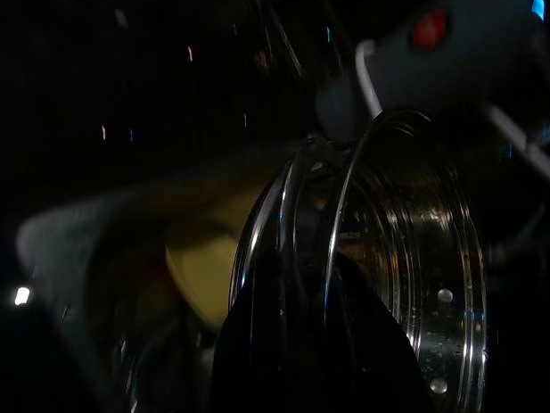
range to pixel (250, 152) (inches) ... 14
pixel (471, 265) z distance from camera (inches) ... 8
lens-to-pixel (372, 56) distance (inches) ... 17
